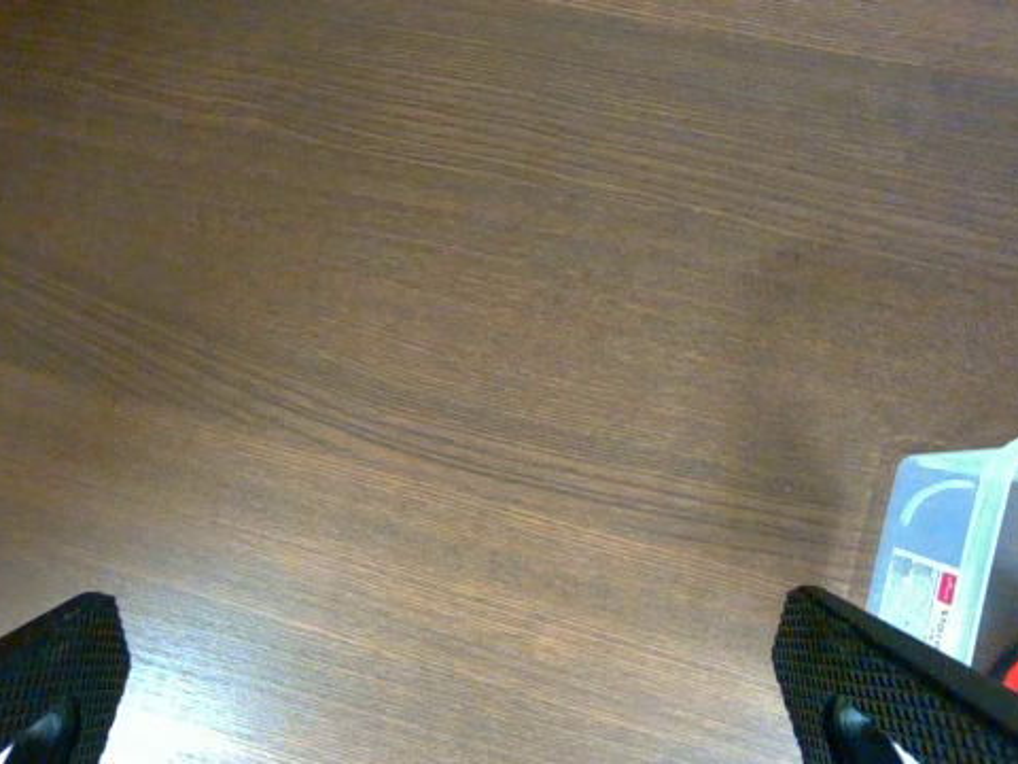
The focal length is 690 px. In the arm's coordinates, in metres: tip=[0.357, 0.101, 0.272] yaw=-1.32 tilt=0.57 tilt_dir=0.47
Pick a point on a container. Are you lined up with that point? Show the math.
Container: at (974, 529)
Going straight down, the gripper lands at: (524, 495)
Gap right in the image ≈ 0.172 m
Gap up in the image ≈ -0.004 m
Image right, in the arm's axes = (cos(yaw), sin(yaw)) = (cos(-1.32), sin(-1.32)) = (0.248, -0.969)
Image up, in the arm's axes = (-sin(yaw), cos(yaw)) = (0.969, 0.248)
Move = gap right · image right + gap up · image up = 0.172 · (0.248, -0.969) + (-0.004) · (0.969, 0.248) = (0.039, -0.168) m
Target = tip + move = (0.357, 0.101) + (0.039, -0.168) = (0.396, -0.067) m
Length of the move = √(0.039² + (-0.168)²) = 0.172 m
Lined up (within 0.02 m)? 0.172 ≥ 0.02, so no
